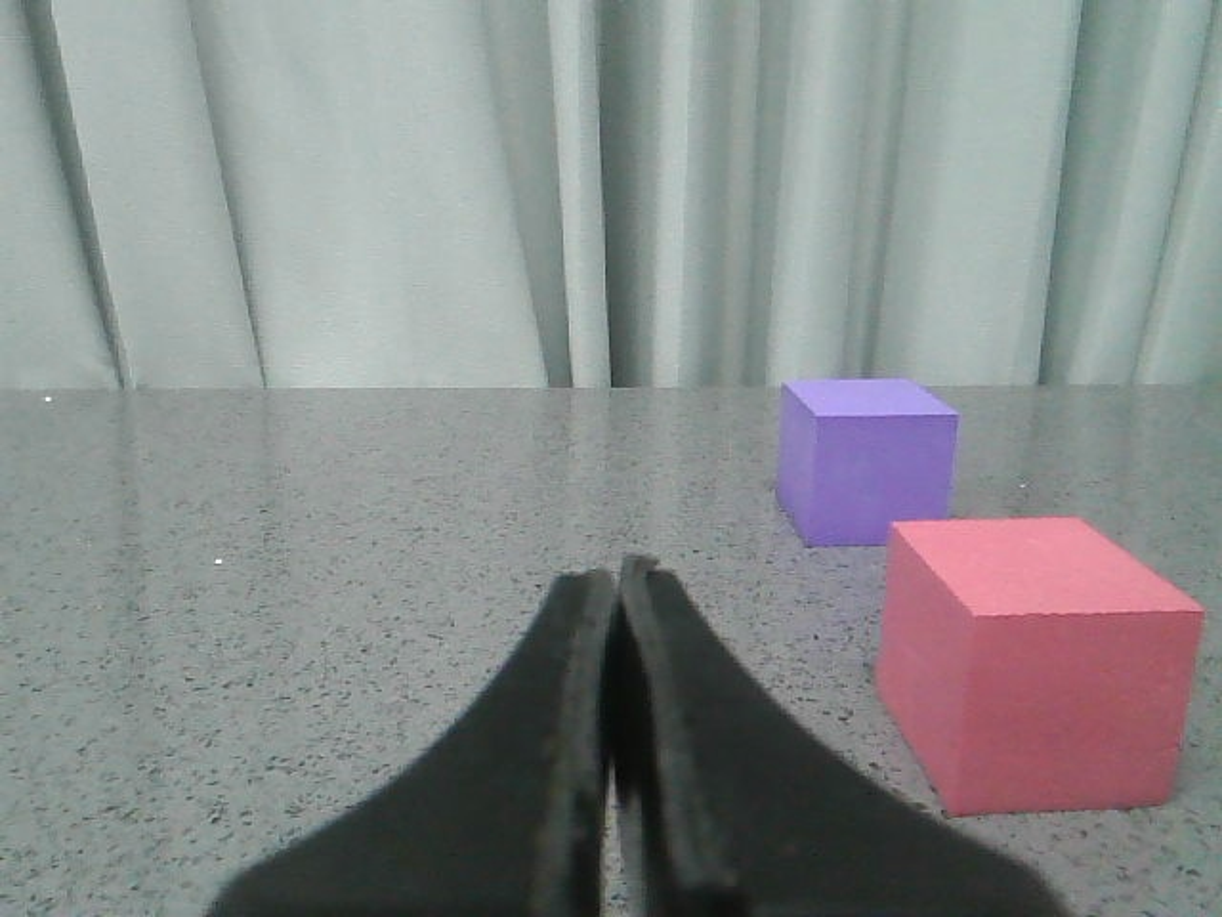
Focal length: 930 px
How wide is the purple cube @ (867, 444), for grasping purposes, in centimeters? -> 7.9
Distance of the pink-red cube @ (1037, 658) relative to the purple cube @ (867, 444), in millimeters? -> 166
